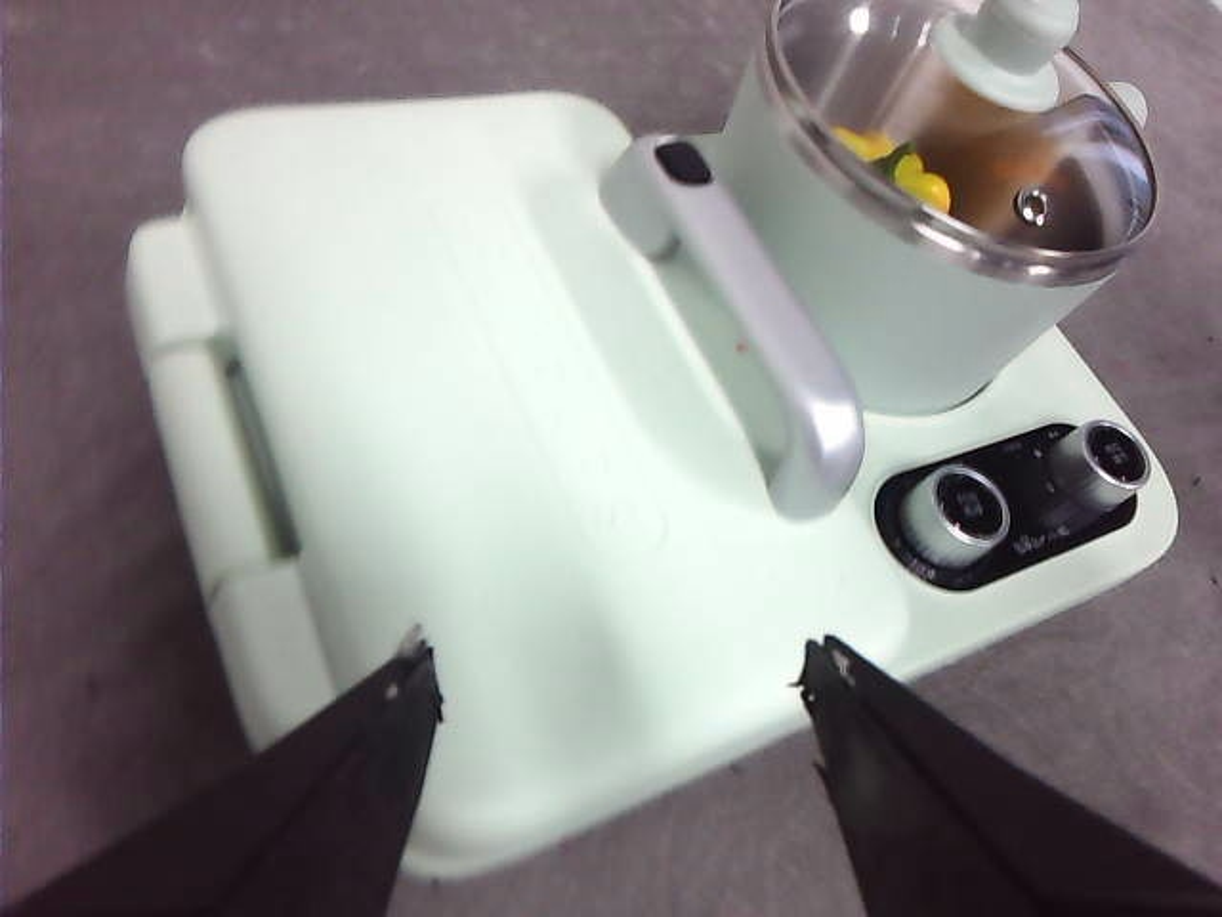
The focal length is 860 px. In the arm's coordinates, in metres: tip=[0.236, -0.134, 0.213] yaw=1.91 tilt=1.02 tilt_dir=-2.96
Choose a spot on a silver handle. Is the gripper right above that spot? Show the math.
Silver handle: pixel (766, 323)
Spot straight below the gripper: (520, 849)
Gap right in the picture ≈ 0.057 m
Gap up in the picture ≈ 0.139 m
Picture right, in the arm's axes = (cos(yaw), sin(yaw)) = (cos(1.91), sin(1.91)) = (-0.333, 0.943)
Picture up, in the arm's axes = (-sin(yaw), cos(yaw)) = (-0.943, -0.333)
Move = gap right * picture right + gap up * picture up = 0.057 * (-0.333, 0.943) + 0.139 * (-0.943, -0.333) = (-0.150, 0.007) m
New position = tip + move = (0.236, -0.134) + (-0.150, 0.007) = (0.086, -0.127) m
Length of the move = sqrt((-0.150)^2 + 0.007^2) = 0.150 m
Lined up (within 0.02 m)? 0.150 >= 0.02, so no
